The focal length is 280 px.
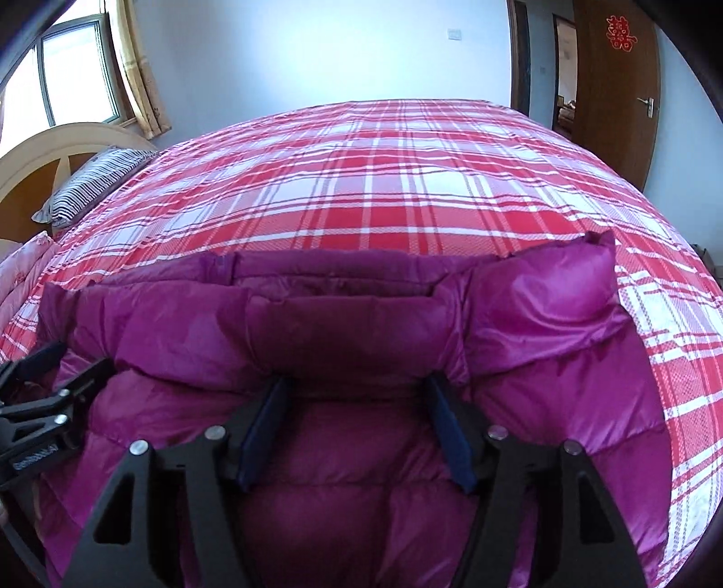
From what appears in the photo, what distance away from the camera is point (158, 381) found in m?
0.10

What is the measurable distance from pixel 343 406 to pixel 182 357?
0.07 m

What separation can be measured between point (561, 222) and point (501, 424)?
214 millimetres

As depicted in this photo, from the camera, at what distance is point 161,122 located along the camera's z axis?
1064 mm

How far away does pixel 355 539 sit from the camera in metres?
0.07

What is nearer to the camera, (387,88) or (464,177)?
(464,177)

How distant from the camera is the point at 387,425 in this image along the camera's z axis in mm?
96

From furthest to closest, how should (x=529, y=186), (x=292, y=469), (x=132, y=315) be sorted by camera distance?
1. (x=529, y=186)
2. (x=132, y=315)
3. (x=292, y=469)

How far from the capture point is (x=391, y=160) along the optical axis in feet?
1.01

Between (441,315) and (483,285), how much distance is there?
0.91 inches

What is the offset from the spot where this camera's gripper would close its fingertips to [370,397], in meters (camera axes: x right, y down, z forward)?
(0.006, -0.002, -0.025)

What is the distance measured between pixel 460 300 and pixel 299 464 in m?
0.09

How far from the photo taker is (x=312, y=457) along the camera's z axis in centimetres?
8.8

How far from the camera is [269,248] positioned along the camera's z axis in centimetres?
21.5

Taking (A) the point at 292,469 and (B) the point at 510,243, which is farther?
(B) the point at 510,243

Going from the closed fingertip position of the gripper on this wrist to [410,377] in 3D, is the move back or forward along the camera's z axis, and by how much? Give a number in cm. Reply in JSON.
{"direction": "back", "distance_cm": 2.8}

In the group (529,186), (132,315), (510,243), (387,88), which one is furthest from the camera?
(387,88)

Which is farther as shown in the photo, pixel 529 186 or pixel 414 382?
pixel 529 186

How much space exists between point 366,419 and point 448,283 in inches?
2.43

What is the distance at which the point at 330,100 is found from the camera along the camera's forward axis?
150.2 cm

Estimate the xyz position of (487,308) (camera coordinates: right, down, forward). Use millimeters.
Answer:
(53, 0, 99)

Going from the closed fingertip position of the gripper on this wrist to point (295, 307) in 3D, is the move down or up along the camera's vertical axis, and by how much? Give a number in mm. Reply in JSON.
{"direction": "up", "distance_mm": 37}

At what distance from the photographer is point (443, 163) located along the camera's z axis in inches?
11.56

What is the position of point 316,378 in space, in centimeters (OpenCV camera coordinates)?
(-1.4, 2.6, 10.2)

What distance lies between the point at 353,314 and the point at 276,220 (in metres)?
0.18

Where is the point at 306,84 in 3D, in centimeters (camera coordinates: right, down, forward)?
(-31.5, -152.2, 140.9)

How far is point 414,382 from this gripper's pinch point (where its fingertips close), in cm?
3.6
